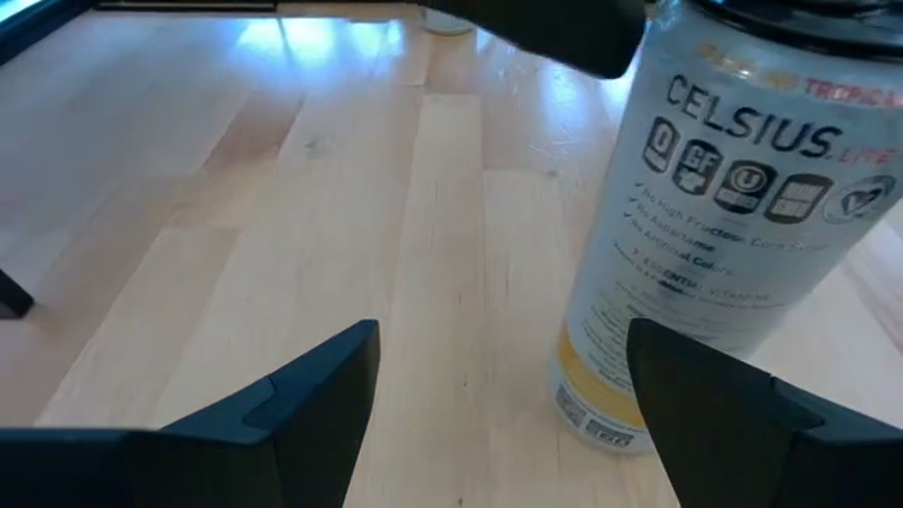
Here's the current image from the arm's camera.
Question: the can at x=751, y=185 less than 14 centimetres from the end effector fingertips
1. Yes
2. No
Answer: 1.

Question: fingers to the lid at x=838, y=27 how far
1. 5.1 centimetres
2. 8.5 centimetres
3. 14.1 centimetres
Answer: 2.

